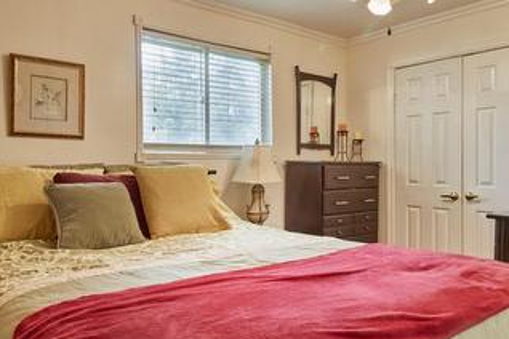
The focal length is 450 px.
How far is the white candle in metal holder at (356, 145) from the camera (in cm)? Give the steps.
Edge pixels: (357, 132), (356, 161)
Real size ≈ 29.8 cm
Size in pixels = √((357 - 356)² + (161 - 132)²) = 29 px
Distance = focal length × real size / size in pixels = 450 × 29.8 / 29 = 462.4 cm
